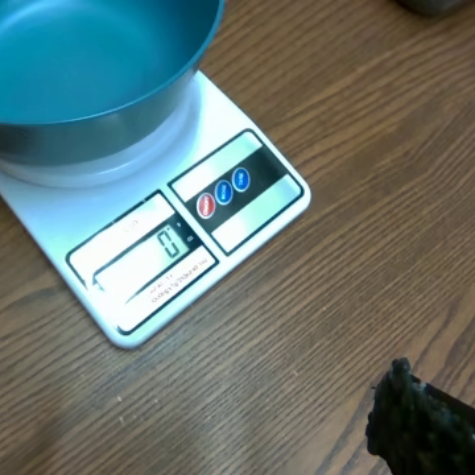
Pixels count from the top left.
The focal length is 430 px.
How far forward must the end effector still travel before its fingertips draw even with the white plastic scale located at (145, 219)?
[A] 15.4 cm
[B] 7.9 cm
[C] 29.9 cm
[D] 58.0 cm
A
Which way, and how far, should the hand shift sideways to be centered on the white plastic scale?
left by 1.8 cm
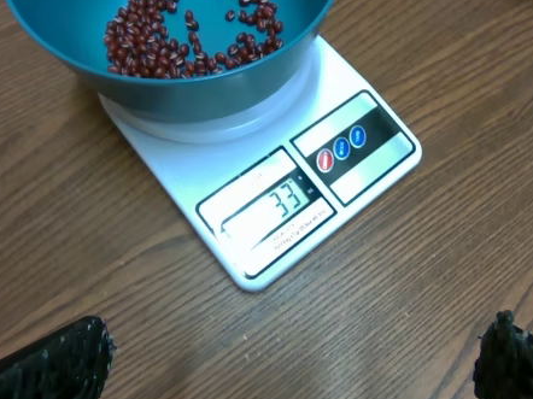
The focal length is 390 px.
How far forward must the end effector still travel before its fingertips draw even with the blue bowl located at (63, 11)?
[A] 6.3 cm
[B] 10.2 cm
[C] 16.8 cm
C
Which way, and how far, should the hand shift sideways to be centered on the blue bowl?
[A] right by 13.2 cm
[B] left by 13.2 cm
B
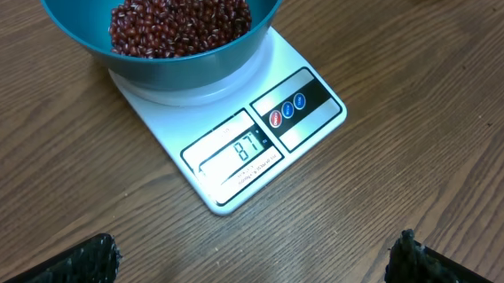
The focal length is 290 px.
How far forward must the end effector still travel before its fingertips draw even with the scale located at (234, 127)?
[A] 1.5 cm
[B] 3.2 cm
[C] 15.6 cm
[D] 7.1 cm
C
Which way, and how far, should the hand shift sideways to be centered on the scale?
left by 2.0 cm
